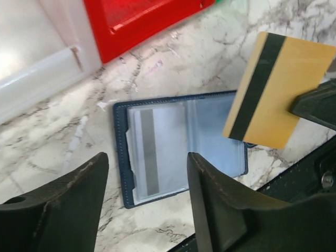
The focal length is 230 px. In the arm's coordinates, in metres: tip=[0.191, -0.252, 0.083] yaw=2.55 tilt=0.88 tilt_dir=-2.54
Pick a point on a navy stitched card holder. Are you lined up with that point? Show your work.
Navy stitched card holder: pixel (171, 142)
Where the gripper would land if lowered straight down: (121, 143)
Gap right in the picture ≈ 0.053 m
Gap up in the picture ≈ -0.002 m
Picture right, in the arm's axes = (cos(yaw), sin(yaw)) = (cos(2.55), sin(2.55)) = (-0.830, 0.558)
Picture up, in the arm's axes = (-sin(yaw), cos(yaw)) = (-0.558, -0.830)
Move = gap right · picture right + gap up · picture up = 0.053 · (-0.830, 0.558) + (-0.002) · (-0.558, -0.830) = (-0.043, 0.031) m
Goal = tip + move = (0.191, -0.252) + (-0.043, 0.031) = (0.148, -0.221) m
Length of the move = √((-0.043)² + 0.031²) = 0.053 m
Lined up (within 0.02 m)? 0.053 ≥ 0.02, so no
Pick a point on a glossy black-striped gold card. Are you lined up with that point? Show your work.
Glossy black-striped gold card: pixel (279, 89)
Where the gripper would land if lowered straight down: (121, 143)
Gap right in the picture ≈ 0.095 m
Gap up in the picture ≈ 0.046 m
Picture right, in the arm's axes = (cos(yaw), sin(yaw)) = (cos(2.55), sin(2.55)) = (-0.830, 0.558)
Picture up, in the arm's axes = (-sin(yaw), cos(yaw)) = (-0.558, -0.830)
Move = gap right · picture right + gap up · picture up = 0.095 · (-0.830, 0.558) + 0.046 · (-0.558, -0.830) = (-0.105, 0.015) m
Goal = tip + move = (0.191, -0.252) + (-0.105, 0.015) = (0.086, -0.237) m
Length of the move = √((-0.105)² + 0.015²) = 0.106 m
Lined up (within 0.02 m)? 0.106 ≥ 0.02, so no
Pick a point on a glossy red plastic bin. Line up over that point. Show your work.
Glossy red plastic bin: pixel (144, 21)
Where the gripper would land if lowered straight down: (121, 143)
Gap right in the picture ≈ 0.008 m
Gap up in the picture ≈ 0.097 m
Picture right, in the arm's axes = (cos(yaw), sin(yaw)) = (cos(2.55), sin(2.55)) = (-0.830, 0.558)
Picture up, in the arm's axes = (-sin(yaw), cos(yaw)) = (-0.558, -0.830)
Move = gap right · picture right + gap up · picture up = 0.008 · (-0.830, 0.558) + 0.097 · (-0.558, -0.830) = (-0.061, -0.076) m
Goal = tip + move = (0.191, -0.252) + (-0.061, -0.076) = (0.130, -0.328) m
Length of the move = √((-0.061)² + (-0.076)²) = 0.097 m
Lined up already (within 0.02 m)? 0.097 ≥ 0.02, so no
